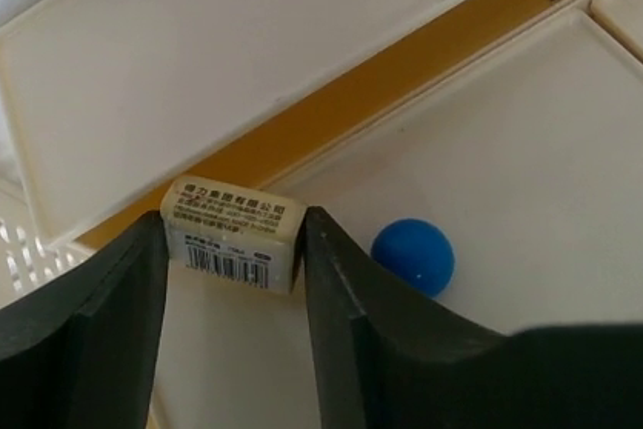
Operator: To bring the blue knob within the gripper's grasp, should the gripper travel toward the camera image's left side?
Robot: no
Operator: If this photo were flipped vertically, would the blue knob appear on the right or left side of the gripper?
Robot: right
